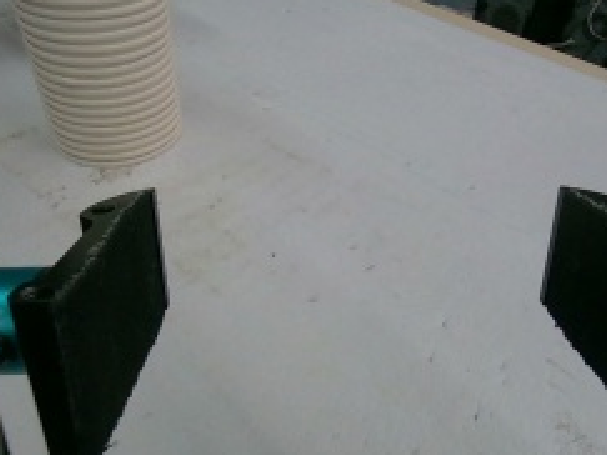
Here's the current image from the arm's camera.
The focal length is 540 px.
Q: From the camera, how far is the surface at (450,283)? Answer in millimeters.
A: 240 millimeters
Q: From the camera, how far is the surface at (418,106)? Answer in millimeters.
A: 358 millimeters
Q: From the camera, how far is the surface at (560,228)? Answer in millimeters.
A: 112 millimeters
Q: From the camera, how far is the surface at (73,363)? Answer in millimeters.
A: 73 millimeters
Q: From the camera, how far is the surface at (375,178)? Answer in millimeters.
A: 297 millimeters
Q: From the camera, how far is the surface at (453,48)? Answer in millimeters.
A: 426 millimeters
